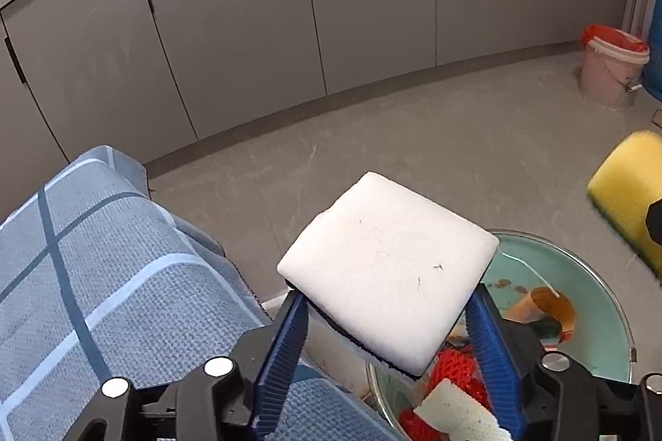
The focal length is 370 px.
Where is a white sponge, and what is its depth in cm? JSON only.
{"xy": [386, 262], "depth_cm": 11.2}
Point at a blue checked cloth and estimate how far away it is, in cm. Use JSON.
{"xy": [91, 286], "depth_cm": 17.7}
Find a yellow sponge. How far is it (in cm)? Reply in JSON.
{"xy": [645, 170], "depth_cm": 12.4}
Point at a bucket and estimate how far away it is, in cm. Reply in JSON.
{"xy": [615, 58], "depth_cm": 99.9}
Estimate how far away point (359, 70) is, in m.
1.113
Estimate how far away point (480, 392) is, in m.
0.309
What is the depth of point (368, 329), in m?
0.100
